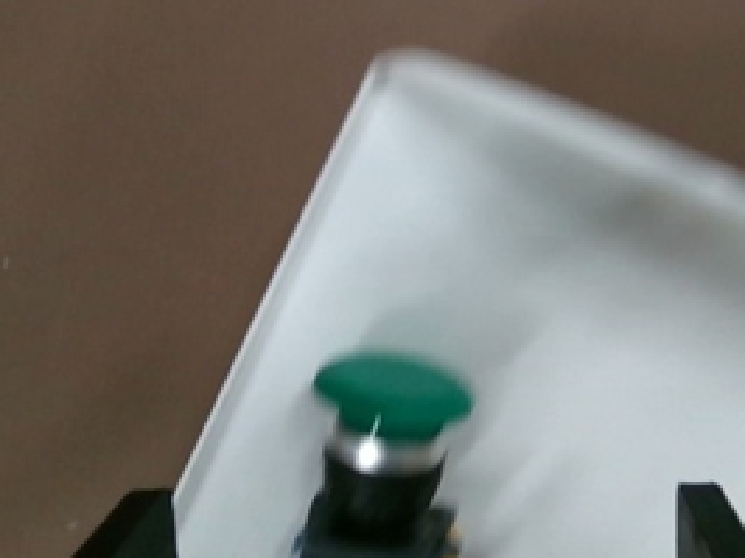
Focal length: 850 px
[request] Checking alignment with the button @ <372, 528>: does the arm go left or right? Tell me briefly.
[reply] Left for the button @ <372, 528>.
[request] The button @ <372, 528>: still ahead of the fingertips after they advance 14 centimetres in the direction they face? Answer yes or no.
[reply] No
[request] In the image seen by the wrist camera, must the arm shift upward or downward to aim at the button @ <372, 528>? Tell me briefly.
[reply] Down, as the camera sees it.
